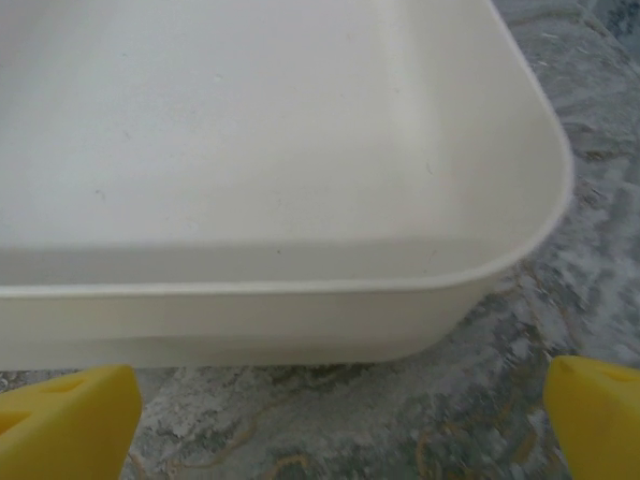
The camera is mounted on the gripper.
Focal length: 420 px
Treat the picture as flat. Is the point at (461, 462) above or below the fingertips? Below
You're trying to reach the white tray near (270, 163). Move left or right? Left
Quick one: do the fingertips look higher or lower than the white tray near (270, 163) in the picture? Lower
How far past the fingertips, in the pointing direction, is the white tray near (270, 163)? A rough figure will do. 13 cm
